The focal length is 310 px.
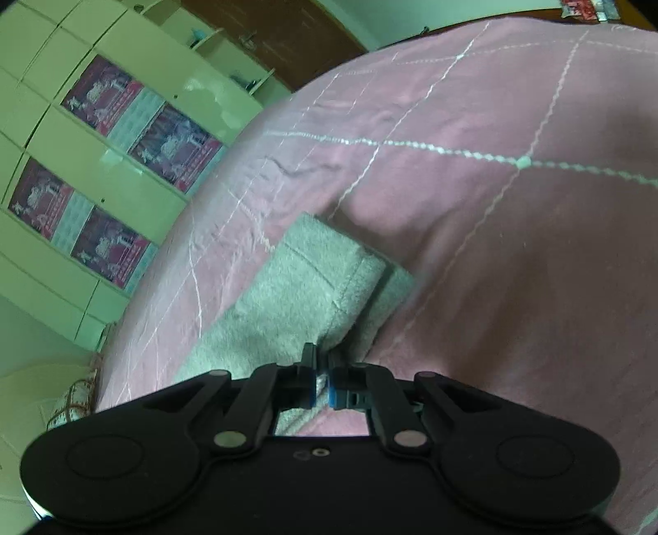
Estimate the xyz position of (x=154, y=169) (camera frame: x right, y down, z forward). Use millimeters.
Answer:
(-1051, -665, 1599)

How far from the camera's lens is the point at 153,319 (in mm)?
651

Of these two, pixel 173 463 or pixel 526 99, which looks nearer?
pixel 173 463

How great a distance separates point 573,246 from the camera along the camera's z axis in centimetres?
10.9

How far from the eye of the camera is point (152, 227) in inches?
67.66

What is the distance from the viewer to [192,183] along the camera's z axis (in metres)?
1.750

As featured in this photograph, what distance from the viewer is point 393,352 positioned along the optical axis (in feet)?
0.534

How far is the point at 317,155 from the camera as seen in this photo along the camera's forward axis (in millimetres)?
385

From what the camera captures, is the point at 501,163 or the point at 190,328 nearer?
the point at 501,163

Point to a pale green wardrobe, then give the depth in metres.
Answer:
(82,164), 1.341 metres

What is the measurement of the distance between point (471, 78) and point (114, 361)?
1.279 m

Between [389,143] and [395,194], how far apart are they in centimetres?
7.9

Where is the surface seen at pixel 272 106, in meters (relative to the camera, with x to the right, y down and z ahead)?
(-0.191, -0.622, 0.984)

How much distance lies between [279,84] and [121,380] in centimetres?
232.5

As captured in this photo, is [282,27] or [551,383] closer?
[551,383]

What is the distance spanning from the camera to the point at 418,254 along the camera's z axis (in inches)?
7.16

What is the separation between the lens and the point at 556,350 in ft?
0.318

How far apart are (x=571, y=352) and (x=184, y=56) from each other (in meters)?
2.153
